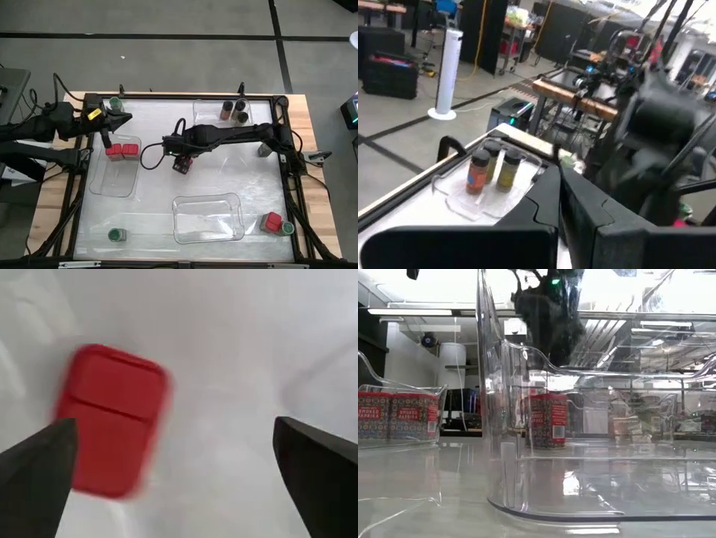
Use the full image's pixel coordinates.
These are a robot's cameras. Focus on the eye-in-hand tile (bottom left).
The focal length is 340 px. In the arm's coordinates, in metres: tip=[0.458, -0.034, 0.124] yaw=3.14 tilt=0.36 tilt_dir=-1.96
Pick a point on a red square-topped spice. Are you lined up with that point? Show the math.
Red square-topped spice: pixel (111, 419)
Spot straight below the gripper: (157, 413)
Error right in the picture: about -0.021 m
Error up in the picture: about -0.002 m
Picture right, in the arm's axes = (cos(yaw), sin(yaw)) = (cos(3.14), sin(3.14)) = (-1.000, 0.002)
Picture up, in the arm's axes = (-sin(yaw), cos(yaw)) = (-0.002, -1.000)
Move = error right * picture right + error up * picture up = -0.021 * (-1.000, 0.002) + (-0.002) * (-0.002, -1.000) = (0.021, 0.002) m
New position = tip + move = (0.458, -0.034) + (0.021, 0.002) = (0.479, -0.032) m
Distance to move = sqrt(0.021^2 + 0.002^2) = 0.021 m
Lined up (within 0.02 m)? 0.021 >= 0.02, so no
